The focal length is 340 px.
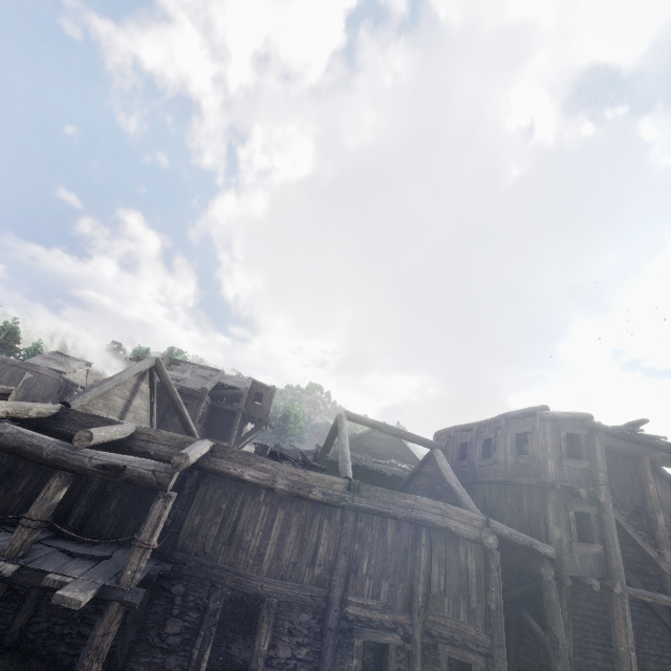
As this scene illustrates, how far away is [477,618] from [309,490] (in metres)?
6.03

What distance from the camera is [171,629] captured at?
8266 millimetres

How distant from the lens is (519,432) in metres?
14.4

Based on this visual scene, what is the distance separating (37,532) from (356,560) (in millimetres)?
7750

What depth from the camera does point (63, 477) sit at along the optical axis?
7.39 metres

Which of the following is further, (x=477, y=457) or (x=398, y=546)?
(x=477, y=457)

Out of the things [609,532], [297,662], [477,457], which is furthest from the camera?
[477,457]

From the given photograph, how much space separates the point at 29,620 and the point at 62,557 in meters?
2.25

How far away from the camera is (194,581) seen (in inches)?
347

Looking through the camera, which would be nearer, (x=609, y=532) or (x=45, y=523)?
(x=45, y=523)

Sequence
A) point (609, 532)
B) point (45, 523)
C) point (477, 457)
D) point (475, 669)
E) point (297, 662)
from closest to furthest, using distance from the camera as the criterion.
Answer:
point (45, 523) → point (297, 662) → point (475, 669) → point (609, 532) → point (477, 457)

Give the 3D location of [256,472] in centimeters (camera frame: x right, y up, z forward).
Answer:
(-240, -415, 1017)

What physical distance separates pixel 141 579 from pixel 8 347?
267ft

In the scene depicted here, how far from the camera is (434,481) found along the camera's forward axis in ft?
49.0

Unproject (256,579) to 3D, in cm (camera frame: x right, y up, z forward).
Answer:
(-214, -658, 905)

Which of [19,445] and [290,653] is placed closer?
[19,445]

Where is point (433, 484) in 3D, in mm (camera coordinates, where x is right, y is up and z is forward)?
(4355, -6638, 14906)

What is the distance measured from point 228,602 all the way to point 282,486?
7090 millimetres

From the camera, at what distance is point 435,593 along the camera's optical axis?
9.72 m

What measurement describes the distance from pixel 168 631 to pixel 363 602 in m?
4.99

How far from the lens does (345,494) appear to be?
10.4 metres

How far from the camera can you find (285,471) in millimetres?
10398

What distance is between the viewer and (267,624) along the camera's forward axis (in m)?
8.68
